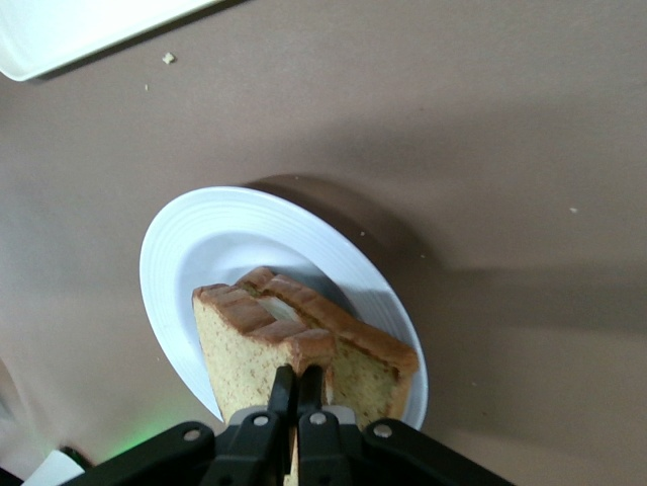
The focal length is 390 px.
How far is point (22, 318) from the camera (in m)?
0.528
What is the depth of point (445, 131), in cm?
18.4
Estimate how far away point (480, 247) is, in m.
0.199
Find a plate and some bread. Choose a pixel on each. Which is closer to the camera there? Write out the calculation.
Plate: at (214, 233), depth ≈ 24.4 cm
Bread: at (374, 365), depth ≈ 19.3 cm
Depths: 19.3 < 24.4
Closer: bread
